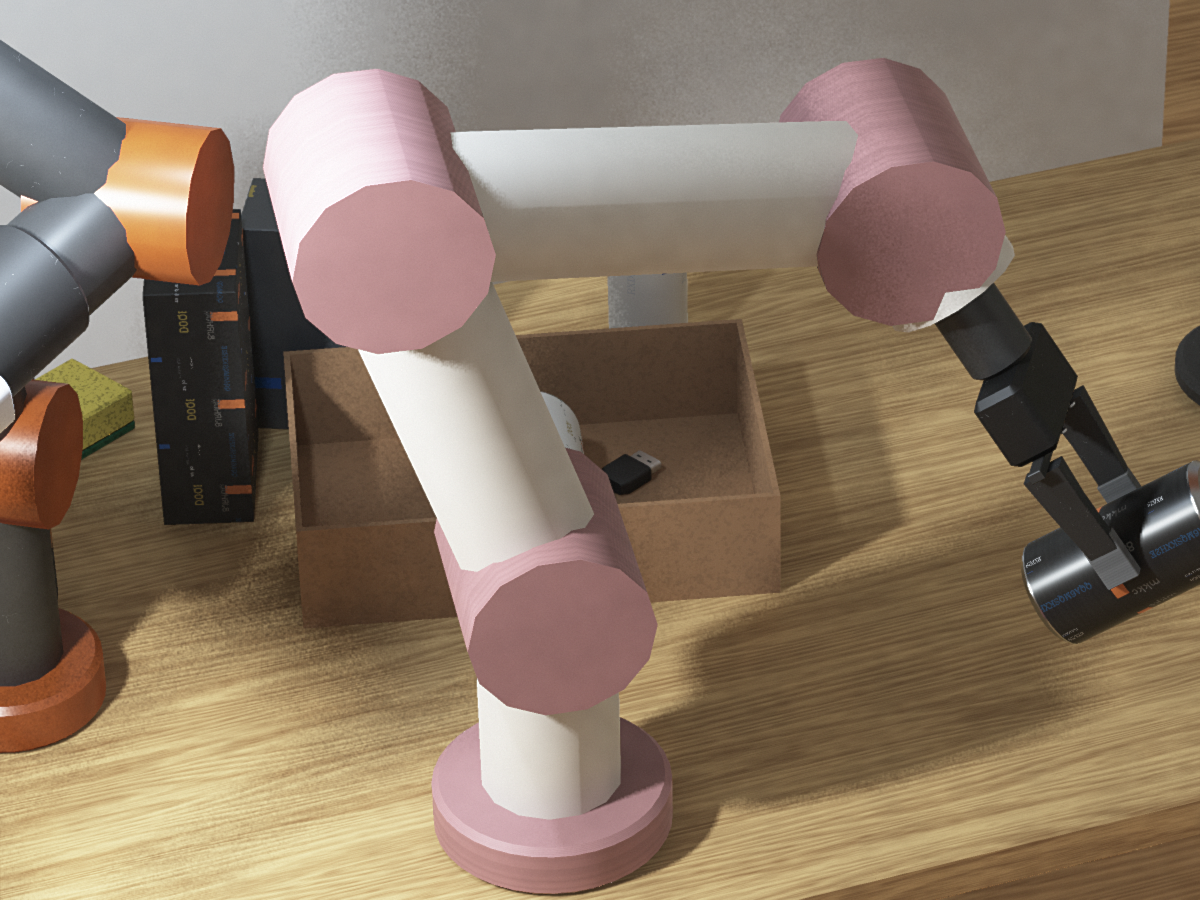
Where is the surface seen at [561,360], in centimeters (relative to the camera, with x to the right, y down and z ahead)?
(-2.5, -5.9, 305.0)

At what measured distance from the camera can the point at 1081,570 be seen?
2.700 m

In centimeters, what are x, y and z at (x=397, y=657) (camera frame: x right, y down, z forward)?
(-12.5, 12.8, 288.4)

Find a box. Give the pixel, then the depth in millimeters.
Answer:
(204, 392), 2944 millimeters

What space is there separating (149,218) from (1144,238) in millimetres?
984

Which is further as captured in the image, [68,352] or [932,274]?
[68,352]

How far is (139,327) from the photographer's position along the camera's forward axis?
11.365 feet

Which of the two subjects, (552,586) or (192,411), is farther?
(192,411)

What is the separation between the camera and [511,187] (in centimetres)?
248.4

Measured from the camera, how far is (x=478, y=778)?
8.955 ft

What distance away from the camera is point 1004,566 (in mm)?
2946

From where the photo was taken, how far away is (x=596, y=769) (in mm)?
2690

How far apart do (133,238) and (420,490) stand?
1.828 ft

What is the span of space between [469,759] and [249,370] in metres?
0.386

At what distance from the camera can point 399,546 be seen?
2881 millimetres

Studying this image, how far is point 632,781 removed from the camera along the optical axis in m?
2.724

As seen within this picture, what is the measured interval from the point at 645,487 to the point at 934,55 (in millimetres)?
679

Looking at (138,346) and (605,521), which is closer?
(605,521)
